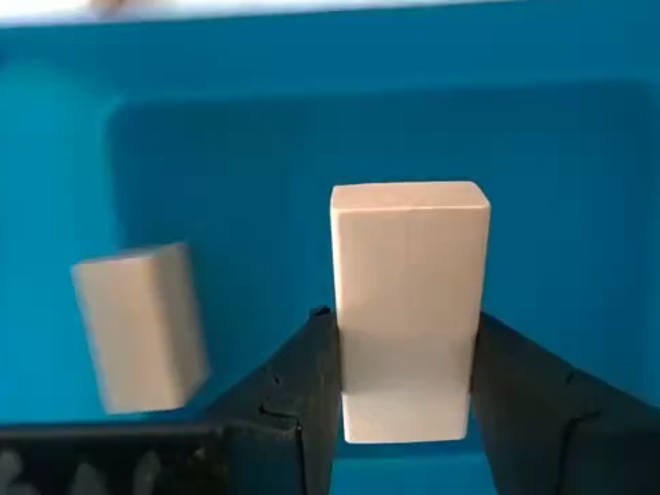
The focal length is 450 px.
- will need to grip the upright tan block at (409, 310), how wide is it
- 2.9 cm.
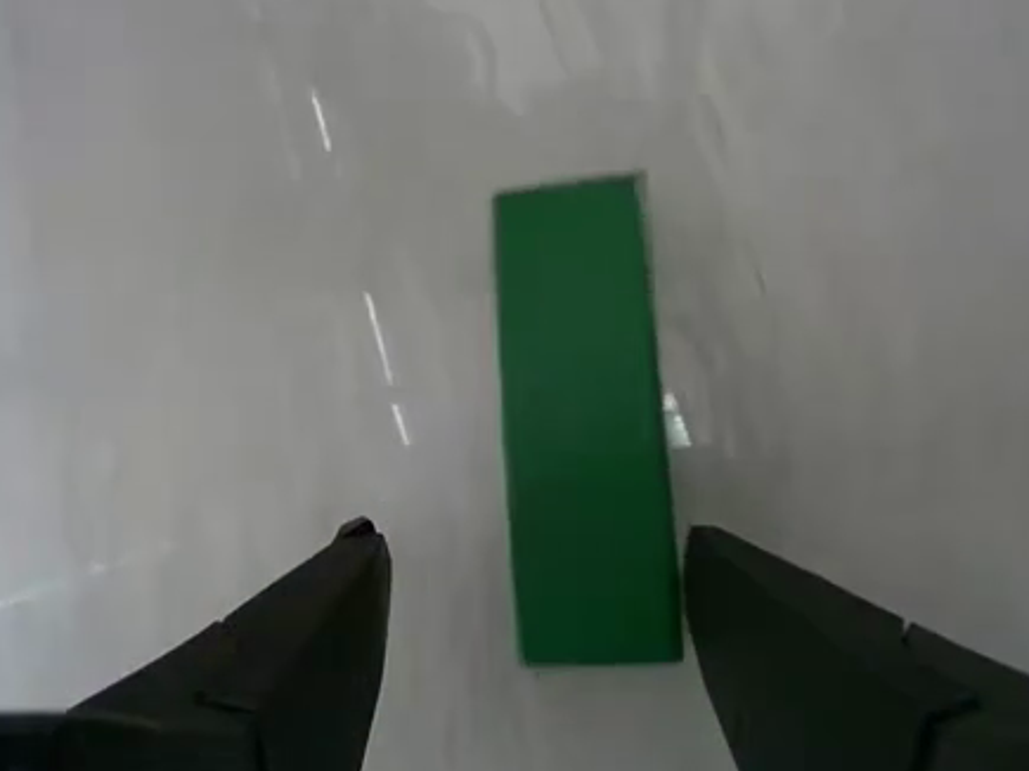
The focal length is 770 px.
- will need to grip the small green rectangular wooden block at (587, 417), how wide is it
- 2.4 cm.
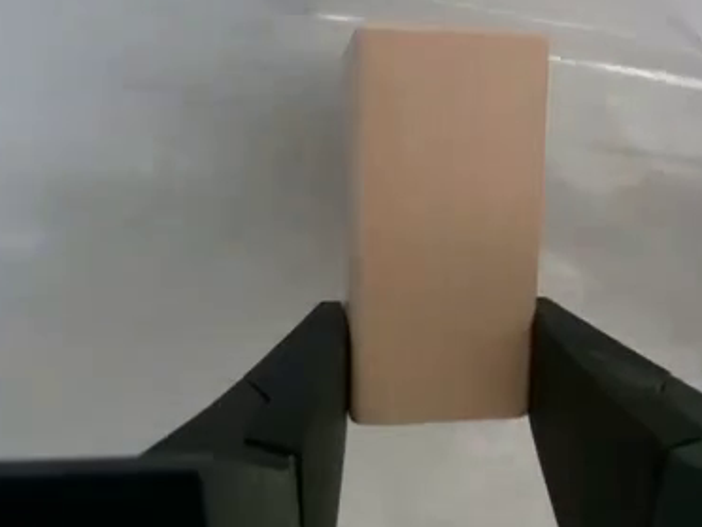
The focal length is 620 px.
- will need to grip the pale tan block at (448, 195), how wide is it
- 2.8 cm.
